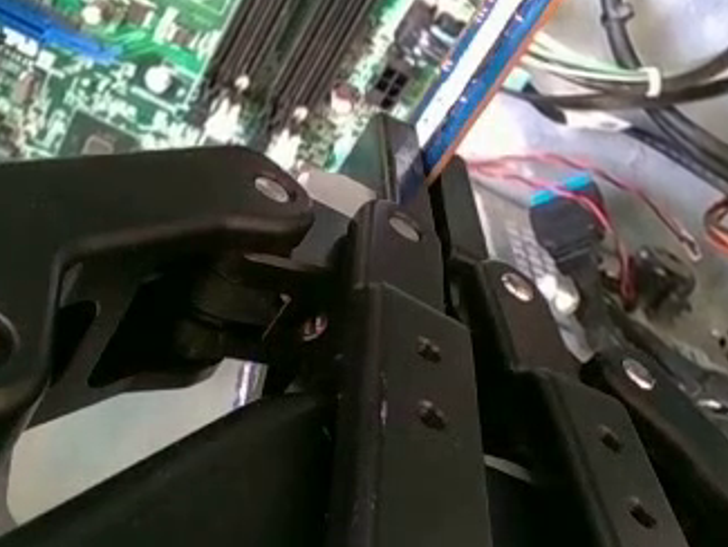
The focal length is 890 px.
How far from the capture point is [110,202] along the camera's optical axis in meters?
0.093

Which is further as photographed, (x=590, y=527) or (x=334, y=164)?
(x=334, y=164)

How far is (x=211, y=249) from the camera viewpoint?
10.2 centimetres

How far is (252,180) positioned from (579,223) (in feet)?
0.567

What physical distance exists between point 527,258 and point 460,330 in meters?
0.177

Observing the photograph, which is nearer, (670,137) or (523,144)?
(670,137)

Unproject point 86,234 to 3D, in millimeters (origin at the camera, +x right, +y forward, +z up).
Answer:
(-27, 86, 4)

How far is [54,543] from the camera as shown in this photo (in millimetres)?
62

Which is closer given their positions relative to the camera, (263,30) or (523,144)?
(263,30)

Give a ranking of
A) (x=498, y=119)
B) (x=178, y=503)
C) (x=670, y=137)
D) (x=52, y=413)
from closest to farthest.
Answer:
(x=178, y=503) < (x=52, y=413) < (x=670, y=137) < (x=498, y=119)

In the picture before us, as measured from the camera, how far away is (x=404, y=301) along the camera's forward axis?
10.0 cm

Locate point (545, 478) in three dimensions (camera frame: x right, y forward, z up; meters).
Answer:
(0.018, 0.092, -0.021)

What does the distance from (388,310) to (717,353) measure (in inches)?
10.97

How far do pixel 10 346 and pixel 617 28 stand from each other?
0.758 ft

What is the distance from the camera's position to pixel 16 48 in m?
0.273

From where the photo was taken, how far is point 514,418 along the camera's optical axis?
10.2cm

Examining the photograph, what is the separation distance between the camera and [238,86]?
274 millimetres

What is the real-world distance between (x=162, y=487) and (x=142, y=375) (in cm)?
3.6

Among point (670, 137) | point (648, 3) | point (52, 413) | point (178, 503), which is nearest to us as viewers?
point (178, 503)

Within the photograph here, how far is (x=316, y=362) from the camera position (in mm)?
104

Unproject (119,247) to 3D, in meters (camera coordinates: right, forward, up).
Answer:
(-0.025, 0.089, 0.003)

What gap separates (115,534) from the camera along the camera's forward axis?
6.5 centimetres

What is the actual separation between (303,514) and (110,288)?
0.105 ft
